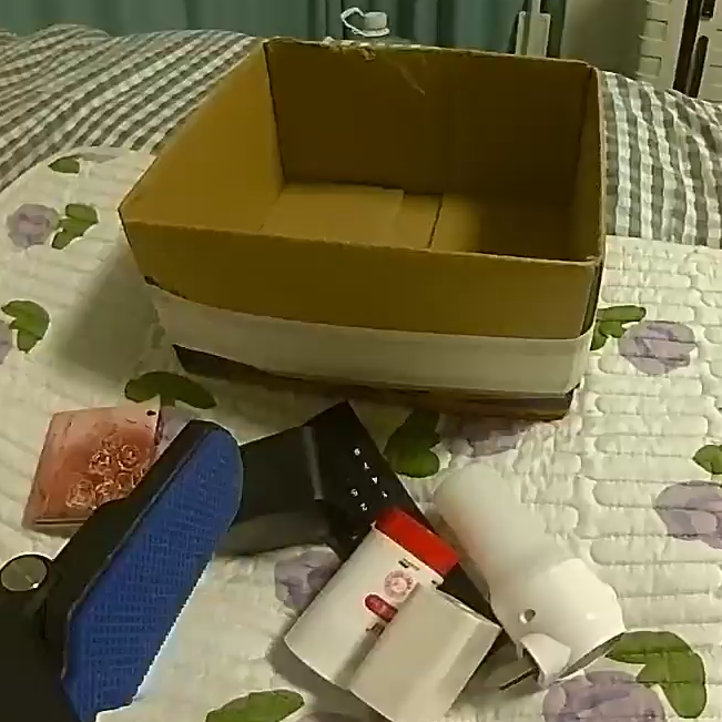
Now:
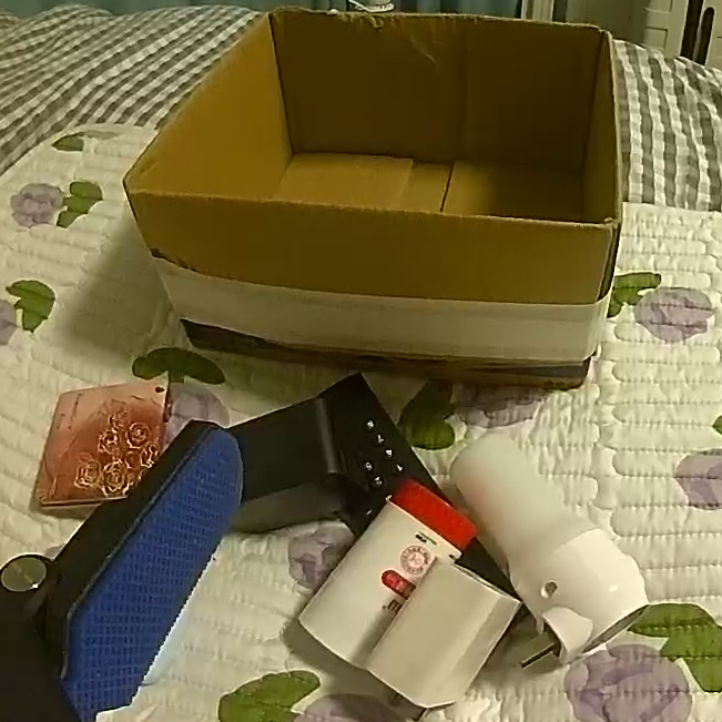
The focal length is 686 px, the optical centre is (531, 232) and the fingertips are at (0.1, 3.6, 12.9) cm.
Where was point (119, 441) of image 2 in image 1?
[110, 463]
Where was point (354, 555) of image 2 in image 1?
[339, 578]
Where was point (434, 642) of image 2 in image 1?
[415, 665]
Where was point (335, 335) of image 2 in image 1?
[323, 364]
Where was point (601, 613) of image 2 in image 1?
[579, 640]
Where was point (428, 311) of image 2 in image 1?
[415, 343]
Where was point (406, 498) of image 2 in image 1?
[390, 524]
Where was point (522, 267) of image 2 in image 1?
[507, 303]
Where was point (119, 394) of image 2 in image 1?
[110, 416]
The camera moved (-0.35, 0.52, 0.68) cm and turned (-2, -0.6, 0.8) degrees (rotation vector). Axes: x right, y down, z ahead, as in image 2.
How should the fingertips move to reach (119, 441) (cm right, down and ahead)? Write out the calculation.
In image 1: (110, 463)
Lens distortion: too large to triangulate
Depth by eye ≈ 26.0 cm
Right of the camera ≈ -18.7 cm
Down from the camera ≈ 9.5 cm
Offset = (right, down, depth) − fingertips = (-18.7, 9.5, 26.0) − (0.1, 3.6, 12.9) = (-18.8, 5.9, 13.1) cm
Between the fingers? no
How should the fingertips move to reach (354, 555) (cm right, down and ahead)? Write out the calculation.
In image 1: (339, 578)
Lens distortion: too large to triangulate
Depth by eye ≈ 23.6 cm
Right of the camera ≈ -6.8 cm
Down from the camera ≈ 12.4 cm
Offset = (right, down, depth) − fingertips = (-6.8, 12.4, 23.6) − (0.1, 3.6, 12.9) = (-6.9, 8.8, 10.7) cm
Between the fingers? no
